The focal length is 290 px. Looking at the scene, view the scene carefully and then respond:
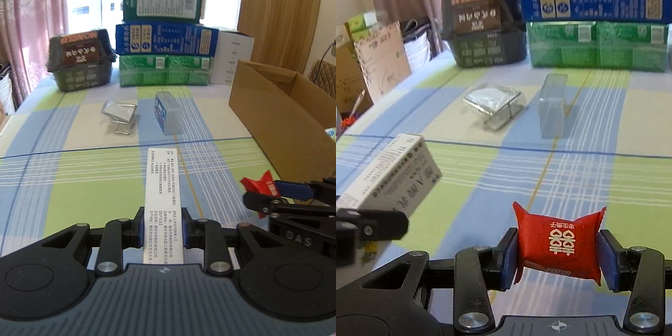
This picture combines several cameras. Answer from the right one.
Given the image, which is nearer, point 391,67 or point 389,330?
point 389,330

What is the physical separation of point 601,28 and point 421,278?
0.49 m

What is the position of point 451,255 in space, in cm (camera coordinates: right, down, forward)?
(-4.9, 7.8, 25.5)

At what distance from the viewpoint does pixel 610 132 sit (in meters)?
0.34

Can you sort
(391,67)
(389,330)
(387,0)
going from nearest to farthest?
(389,330) → (391,67) → (387,0)

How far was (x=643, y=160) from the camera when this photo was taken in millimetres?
296

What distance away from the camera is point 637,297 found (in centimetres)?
6.2

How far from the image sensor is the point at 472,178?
1.096ft

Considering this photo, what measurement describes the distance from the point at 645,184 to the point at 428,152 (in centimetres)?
20.9

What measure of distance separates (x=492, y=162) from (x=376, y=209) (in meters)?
0.19

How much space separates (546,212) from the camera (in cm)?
27.3

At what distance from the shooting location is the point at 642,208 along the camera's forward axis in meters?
0.25

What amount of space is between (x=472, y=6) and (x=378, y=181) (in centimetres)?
46.7

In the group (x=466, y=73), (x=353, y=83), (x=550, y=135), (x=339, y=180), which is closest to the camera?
(x=550, y=135)

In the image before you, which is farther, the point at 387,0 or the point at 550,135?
the point at 387,0

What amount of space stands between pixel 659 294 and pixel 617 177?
0.24 meters

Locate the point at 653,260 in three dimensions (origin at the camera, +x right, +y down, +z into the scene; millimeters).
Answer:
(46, 30, 80)

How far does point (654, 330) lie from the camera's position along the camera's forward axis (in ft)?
0.16

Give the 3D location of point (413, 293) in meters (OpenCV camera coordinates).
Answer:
(-0.025, 0.032, 0.069)

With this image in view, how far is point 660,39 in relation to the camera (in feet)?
1.35

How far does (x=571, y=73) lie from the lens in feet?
1.65

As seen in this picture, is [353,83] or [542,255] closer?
[542,255]
